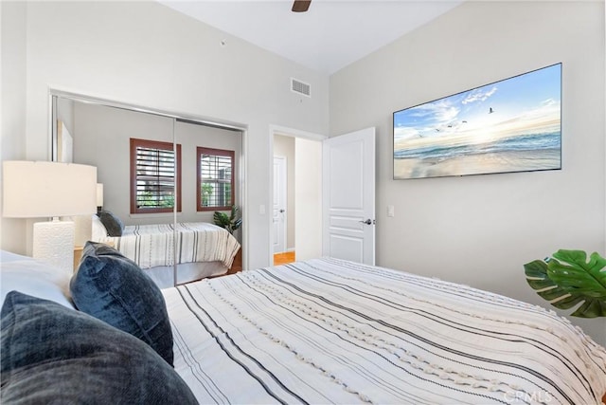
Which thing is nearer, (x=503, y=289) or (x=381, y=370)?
(x=381, y=370)

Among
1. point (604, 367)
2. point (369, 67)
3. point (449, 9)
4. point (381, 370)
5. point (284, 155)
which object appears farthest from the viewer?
point (284, 155)

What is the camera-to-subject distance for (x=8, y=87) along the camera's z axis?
5.49 ft

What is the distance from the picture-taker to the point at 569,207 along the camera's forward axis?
1.96 metres

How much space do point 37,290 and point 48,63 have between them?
6.96 feet

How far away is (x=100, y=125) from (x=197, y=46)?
1.22m

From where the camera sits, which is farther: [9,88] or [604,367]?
[9,88]

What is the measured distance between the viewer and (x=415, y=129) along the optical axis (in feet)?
9.18

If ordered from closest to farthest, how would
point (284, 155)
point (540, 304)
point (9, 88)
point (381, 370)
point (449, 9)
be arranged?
point (381, 370) < point (9, 88) < point (540, 304) < point (449, 9) < point (284, 155)

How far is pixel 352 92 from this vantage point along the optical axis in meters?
3.56

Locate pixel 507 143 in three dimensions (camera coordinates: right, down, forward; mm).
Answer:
(1674, -479, 2162)

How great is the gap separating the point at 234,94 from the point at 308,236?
2.39m

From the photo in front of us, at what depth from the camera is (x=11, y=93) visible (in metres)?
1.71

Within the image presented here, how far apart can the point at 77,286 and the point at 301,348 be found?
0.71 m

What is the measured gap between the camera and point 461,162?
2.45 meters

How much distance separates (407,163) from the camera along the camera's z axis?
2.88 m

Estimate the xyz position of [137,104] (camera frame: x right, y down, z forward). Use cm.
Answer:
(-148, -87, 238)

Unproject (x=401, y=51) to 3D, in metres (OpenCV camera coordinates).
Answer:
(1.13, -1.71, 3.01)

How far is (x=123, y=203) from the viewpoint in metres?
2.39

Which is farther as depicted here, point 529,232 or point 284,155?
point 284,155

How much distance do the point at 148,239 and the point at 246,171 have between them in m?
1.22

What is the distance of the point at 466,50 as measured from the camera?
99.0 inches

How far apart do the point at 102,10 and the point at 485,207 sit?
3.68 meters
